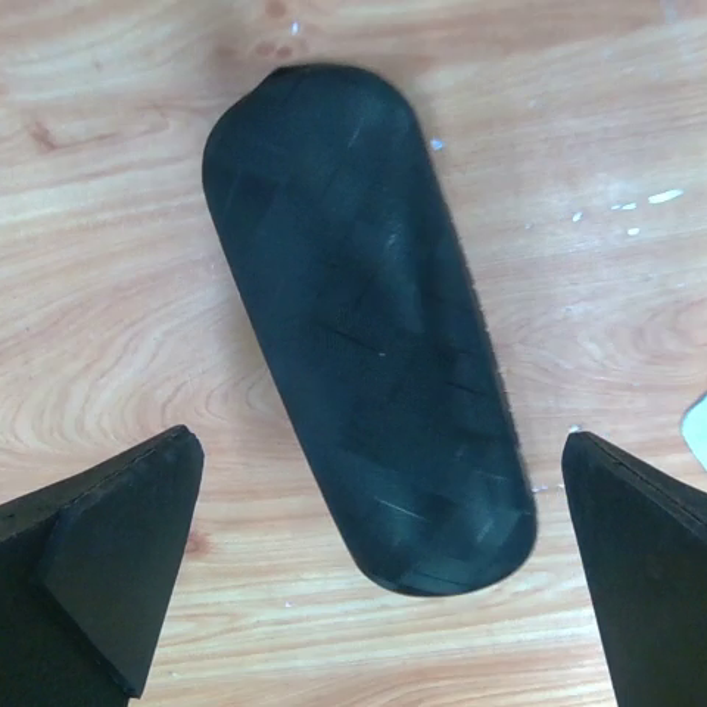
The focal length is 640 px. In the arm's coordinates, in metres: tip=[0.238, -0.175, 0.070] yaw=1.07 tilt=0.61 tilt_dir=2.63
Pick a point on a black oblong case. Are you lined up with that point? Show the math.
Black oblong case: at (366, 324)
Spot straight below the gripper: (381, 400)
Offset right in the picture ≈ -0.005 m
Offset up in the picture ≈ 0.021 m
Picture right, in the arm's axes = (cos(yaw), sin(yaw)) = (cos(1.07), sin(1.07)) = (0.480, 0.877)
Picture up, in the arm's axes = (-sin(yaw), cos(yaw)) = (-0.877, 0.480)
Move = offset right · picture right + offset up · picture up = -0.005 · (0.480, 0.877) + 0.021 · (-0.877, 0.480) = (-0.021, 0.006) m
Goal = tip + move = (0.238, -0.175) + (-0.021, 0.006) = (0.217, -0.169) m
Distance to move = √((-0.021)² + 0.006²) = 0.022 m
Lined up (within 0.02 m)? 0.022 ≥ 0.02, so no
